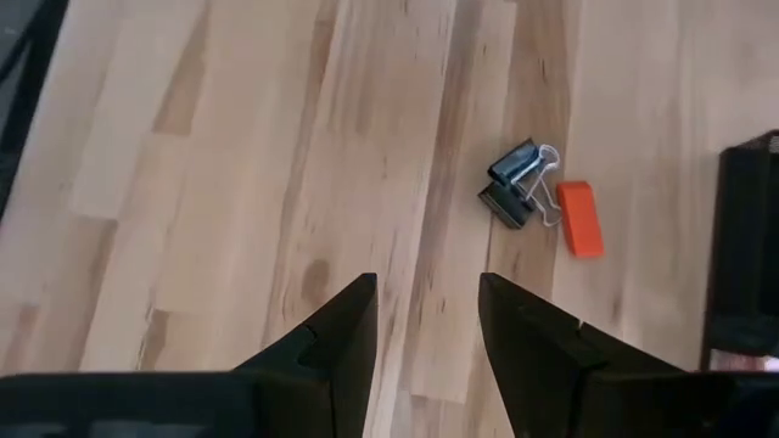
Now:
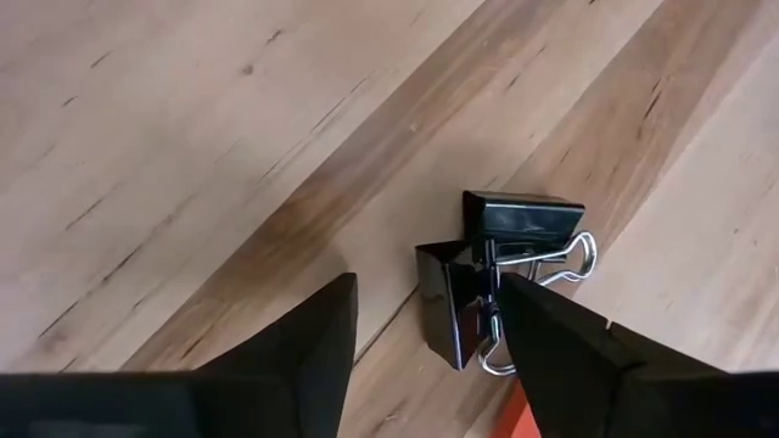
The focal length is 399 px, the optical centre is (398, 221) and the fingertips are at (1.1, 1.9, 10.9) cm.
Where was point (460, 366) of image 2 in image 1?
[523, 225]
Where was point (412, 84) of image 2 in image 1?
[439, 138]
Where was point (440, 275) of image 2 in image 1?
[490, 201]
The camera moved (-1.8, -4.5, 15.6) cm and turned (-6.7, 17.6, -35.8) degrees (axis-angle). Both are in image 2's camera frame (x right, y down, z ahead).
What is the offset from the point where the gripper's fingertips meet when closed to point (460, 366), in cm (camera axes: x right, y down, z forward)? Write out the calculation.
Same point in image 1: (523, 225)
Lens distortion: small
Corrected for the turn = (523, 225) rotated by (6.7, -17.6, 35.8) degrees = (393, 215)
Disparity in y = 215 − 366 = -151 px
Pixels from centre = 215 − 221 = -6 px
Depth = (focal length × move down − pixels from centre × move ahead) ÷ disparity = (399 × (-4.5) − (-6) × 15.6) ÷ (-151) = (-1795.5 − (-93.6)) ÷ (-151) = -1701.9 ÷ (-151) = 11.3 cm
Right of the camera = (x − centre x) × depth ÷ focal length = (460 − 398) × 11.3 ÷ 399 = 1.8 cm
Down from the camera = (y − centre y) × depth ÷ focal length = (366 − 221) × 11.3 ÷ 399 = 4.1 cm
Offset = (right, down, depth) − fingertips = (1.8, 4.1, 11.3) − (1.1, 1.9, 10.9) = (0.7, 2.2, 0.4) cm
Between the fingers? no
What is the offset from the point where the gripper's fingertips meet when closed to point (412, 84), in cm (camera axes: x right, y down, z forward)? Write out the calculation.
Same point in image 1: (439, 138)
Lens distortion: small
Corrected for the turn = (439, 138) rotated by (6.7, -17.6, 35.8) degrees = (379, 94)
Disparity in x = 379 − 412 = -33 px
Pixels from centre = 379 − 398 = -19 px
Depth = (focal length × move right − pixels from centre × move ahead) ÷ disparity = (399 × (-1.8) − (-19) × 15.6) ÷ (-33) = (-718.2 − (-296.4)) ÷ (-33) = -421.8 ÷ (-33) = 12.8 cm
Right of the camera = (x − centre x) × depth ÷ focal length = (412 − 398) × 12.8 ÷ 399 = 0.4 cm
Down from the camera = (y − centre y) × depth ÷ focal length = (84 − 221) × 12.8 ÷ 399 = -4.4 cm
Offset = (right, down, depth) − fingertips = (0.4, -4.4, 12.8) − (1.1, 1.9, 10.9) = (-0.7, -6.3, 1.9) cm
Between the fingers? no
